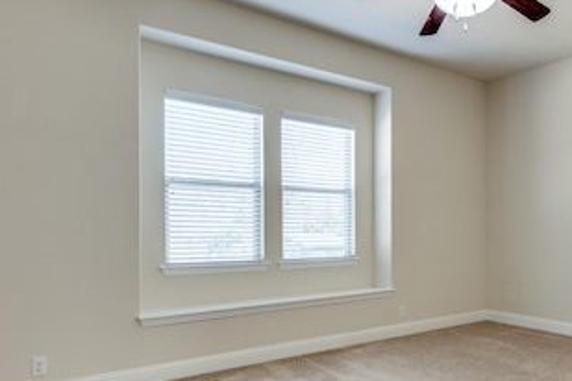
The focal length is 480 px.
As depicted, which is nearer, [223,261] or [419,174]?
[223,261]

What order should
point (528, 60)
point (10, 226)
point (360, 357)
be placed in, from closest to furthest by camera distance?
point (10, 226)
point (360, 357)
point (528, 60)

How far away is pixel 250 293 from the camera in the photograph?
4.59 meters

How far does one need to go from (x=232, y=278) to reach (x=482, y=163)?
3483 millimetres

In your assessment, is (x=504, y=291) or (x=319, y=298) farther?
(x=504, y=291)

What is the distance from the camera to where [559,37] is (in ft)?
14.4

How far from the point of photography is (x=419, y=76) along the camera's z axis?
5.44 metres

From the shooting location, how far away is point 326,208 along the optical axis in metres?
5.11

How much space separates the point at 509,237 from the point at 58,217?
4.65 metres

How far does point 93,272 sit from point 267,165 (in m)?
1.79

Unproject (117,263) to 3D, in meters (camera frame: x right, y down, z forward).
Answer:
(-1.17, 0.55, 3.78)

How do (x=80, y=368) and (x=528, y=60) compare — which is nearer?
(x=80, y=368)

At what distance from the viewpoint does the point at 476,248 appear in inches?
225

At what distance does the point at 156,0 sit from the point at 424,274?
3722 mm

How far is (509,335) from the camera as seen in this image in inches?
189

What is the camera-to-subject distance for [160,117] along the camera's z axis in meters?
4.32

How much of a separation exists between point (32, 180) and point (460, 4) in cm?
295

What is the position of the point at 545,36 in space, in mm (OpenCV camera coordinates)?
(2532, -1509, 4390)

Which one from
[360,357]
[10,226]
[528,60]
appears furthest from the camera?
[528,60]

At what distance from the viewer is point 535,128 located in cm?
526

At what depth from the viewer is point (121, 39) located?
3.96 metres

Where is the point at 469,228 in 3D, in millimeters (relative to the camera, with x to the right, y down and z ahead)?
(2326, 476, 5692)

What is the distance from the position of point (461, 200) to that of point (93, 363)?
13.8ft
